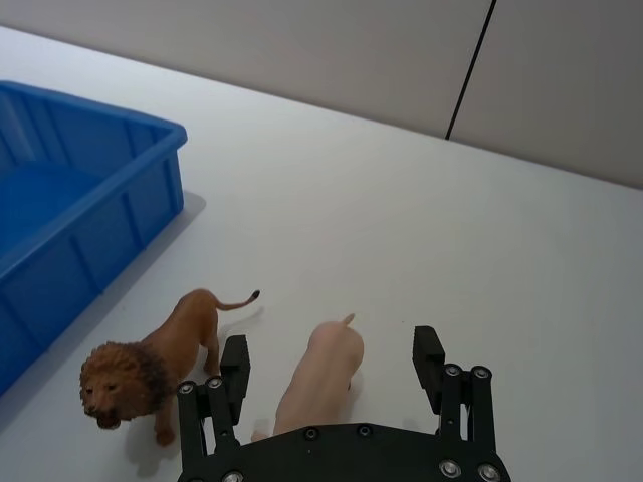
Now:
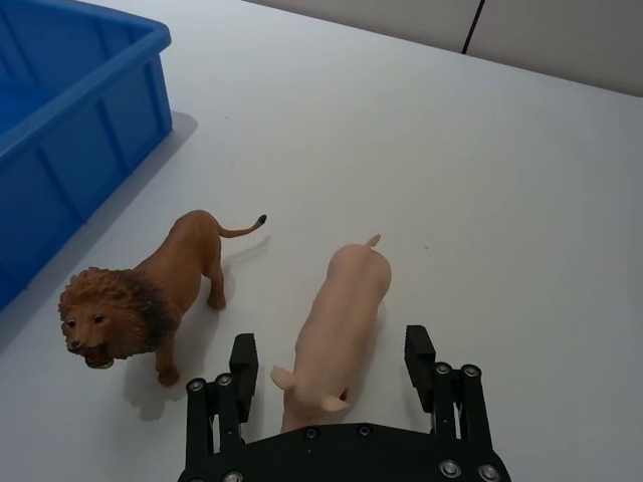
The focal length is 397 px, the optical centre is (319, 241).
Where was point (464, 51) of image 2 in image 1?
[448, 137]
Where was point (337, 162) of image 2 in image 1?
[327, 240]
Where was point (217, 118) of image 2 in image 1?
[223, 199]
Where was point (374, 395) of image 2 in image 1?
hidden
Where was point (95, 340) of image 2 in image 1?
[108, 405]
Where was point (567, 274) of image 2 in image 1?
[531, 348]
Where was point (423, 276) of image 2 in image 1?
[398, 348]
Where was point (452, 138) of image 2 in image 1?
[432, 218]
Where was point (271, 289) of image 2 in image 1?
[261, 358]
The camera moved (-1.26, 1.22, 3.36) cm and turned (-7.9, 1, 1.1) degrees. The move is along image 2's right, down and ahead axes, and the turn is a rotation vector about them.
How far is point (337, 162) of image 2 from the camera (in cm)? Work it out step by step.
Same point in image 1: (327, 240)
Lens distortion: small
With the camera's turn undone = (327, 240) rotated by (7.9, -1, -1.1) degrees = (320, 185)
Disparity in y = 185 - 162 = 23 px
Pixels from centre = 185 - 241 = -56 px
Depth = (focal length × move down - pixels from centre × move ahead) / disparity = (397 × 1.22 - (-56) × 3.36) / 23 = (484.34 - (-188.16)) / 23 = 672.5 / 23 = 29.2 cm
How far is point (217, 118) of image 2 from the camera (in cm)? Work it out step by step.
Same point in image 1: (223, 199)
Lens distortion: small
With the camera's turn undone = (223, 199) rotated by (7.9, -1, -1.1) degrees = (212, 144)
Disparity in y = 144 - 118 = 26 px
Pixels from centre = 144 - 241 = -97 px
Depth = (focal length × move down - pixels from centre × move ahead) / disparity = (397 × 1.22 - (-97) × 3.36) / 26 = (484.34 - (-325.92)) / 26 = 810.26 / 26 = 31.2 cm
